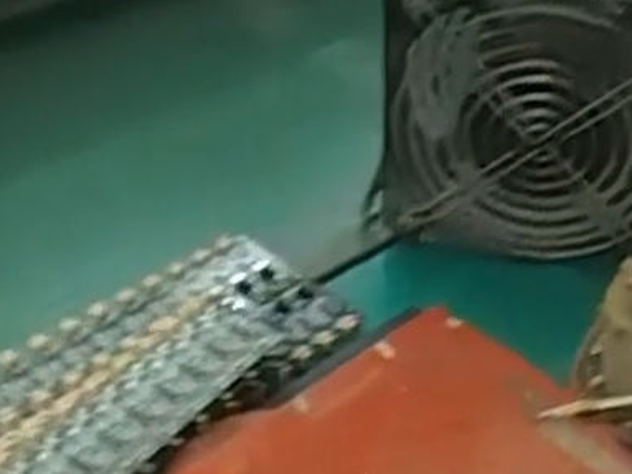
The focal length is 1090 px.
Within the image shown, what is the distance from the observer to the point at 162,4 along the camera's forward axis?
818 millimetres

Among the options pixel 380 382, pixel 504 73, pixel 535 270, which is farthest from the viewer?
pixel 535 270

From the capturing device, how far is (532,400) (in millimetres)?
431

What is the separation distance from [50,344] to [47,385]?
0.087 ft

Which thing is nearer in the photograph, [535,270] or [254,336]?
[254,336]

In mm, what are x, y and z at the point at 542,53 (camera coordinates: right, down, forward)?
(98, -80, 476)

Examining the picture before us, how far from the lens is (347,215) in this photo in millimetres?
813

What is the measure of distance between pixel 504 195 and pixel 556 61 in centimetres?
7.6

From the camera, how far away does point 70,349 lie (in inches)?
18.97

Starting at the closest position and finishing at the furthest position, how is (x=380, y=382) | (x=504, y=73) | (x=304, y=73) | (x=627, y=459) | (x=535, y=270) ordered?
(x=627, y=459)
(x=380, y=382)
(x=504, y=73)
(x=535, y=270)
(x=304, y=73)

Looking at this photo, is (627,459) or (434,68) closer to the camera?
(627,459)

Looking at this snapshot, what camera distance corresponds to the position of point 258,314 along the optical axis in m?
0.493

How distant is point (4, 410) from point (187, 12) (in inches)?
17.00

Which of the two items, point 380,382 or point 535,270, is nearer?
point 380,382

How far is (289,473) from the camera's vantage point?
1.319 ft

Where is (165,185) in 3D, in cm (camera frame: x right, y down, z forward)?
(-10.5, -3.5, 79.0)

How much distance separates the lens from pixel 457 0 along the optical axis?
0.472 meters

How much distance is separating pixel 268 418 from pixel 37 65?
15.85 inches

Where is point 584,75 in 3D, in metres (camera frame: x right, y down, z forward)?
(0.119, -0.072, 0.483)

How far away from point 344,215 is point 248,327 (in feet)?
1.133

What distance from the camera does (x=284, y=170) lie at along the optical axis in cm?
79.6

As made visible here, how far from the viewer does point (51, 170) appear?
75.6cm

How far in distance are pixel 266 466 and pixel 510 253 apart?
0.198 meters
